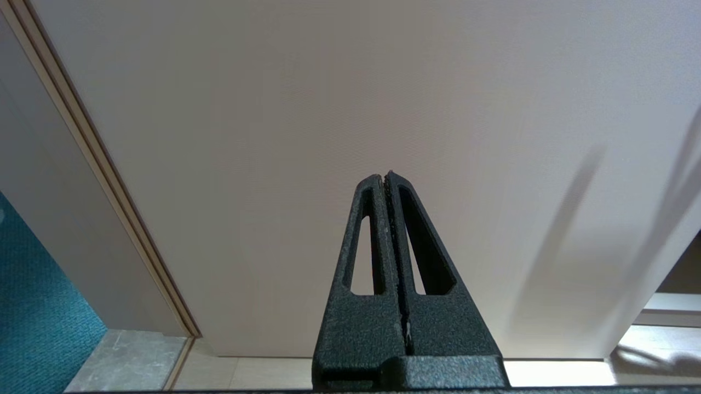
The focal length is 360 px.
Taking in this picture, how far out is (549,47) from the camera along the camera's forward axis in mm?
438

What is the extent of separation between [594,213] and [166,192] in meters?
0.710

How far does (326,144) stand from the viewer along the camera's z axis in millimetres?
529

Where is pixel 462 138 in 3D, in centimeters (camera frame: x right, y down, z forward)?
(15.8, -9.4, 51.3)

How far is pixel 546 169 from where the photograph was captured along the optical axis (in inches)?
21.24

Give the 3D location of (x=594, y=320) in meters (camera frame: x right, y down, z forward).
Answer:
(0.509, 0.245, 0.750)

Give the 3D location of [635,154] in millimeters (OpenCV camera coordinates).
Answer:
(413, -73, 519)

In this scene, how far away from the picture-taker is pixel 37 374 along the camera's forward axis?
0.891 meters

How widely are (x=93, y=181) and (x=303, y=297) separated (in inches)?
17.22

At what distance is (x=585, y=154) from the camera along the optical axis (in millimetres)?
521

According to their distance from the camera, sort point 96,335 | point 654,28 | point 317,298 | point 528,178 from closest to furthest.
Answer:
1. point 654,28
2. point 528,178
3. point 317,298
4. point 96,335

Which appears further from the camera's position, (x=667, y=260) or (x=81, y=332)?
(x=81, y=332)

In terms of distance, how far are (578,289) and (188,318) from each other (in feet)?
2.755

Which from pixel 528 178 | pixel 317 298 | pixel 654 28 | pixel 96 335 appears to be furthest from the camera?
pixel 96 335

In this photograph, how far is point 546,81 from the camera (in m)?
0.461

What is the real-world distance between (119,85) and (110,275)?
0.490 metres

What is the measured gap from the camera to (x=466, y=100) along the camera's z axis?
1.576 feet

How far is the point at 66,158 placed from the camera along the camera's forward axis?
599 millimetres

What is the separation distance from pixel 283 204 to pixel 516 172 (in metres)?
0.372

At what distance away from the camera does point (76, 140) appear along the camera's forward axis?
0.561 metres

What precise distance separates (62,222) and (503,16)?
85.2 centimetres

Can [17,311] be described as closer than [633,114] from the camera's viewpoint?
No

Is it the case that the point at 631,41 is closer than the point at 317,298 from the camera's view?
Yes
